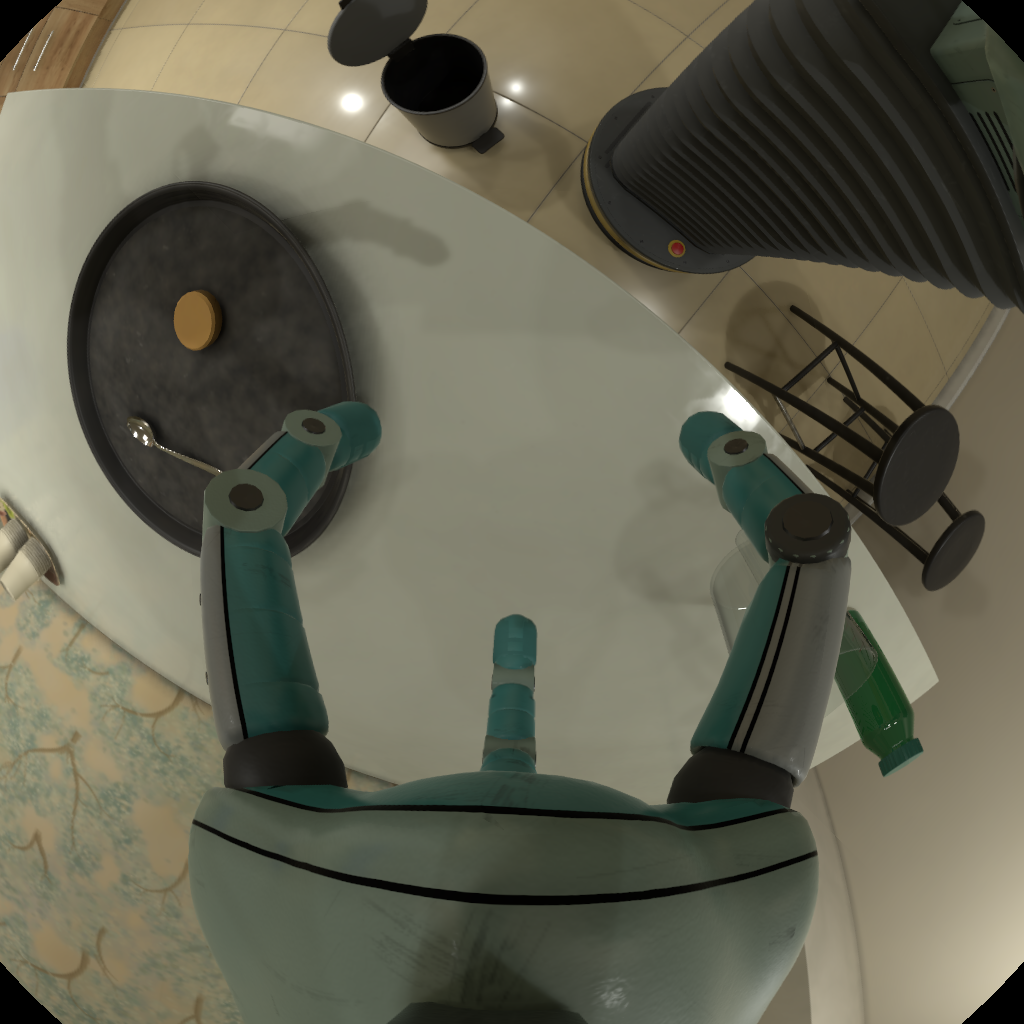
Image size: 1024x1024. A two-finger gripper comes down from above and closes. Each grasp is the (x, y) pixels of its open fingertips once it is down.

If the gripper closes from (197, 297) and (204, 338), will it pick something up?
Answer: No

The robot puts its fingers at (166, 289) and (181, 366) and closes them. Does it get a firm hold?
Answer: No

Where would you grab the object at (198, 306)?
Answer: [[193, 277], [209, 358]]

